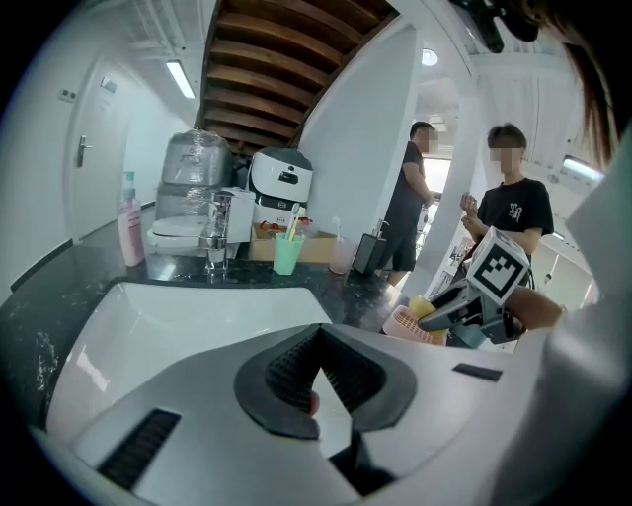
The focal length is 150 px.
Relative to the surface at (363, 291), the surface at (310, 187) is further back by 110.8cm.
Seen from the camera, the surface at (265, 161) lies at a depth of 106.5cm.
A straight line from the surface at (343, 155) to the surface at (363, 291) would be 110.9cm long.
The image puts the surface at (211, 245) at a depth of 27.8cm.
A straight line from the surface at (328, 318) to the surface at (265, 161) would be 124.1cm long.
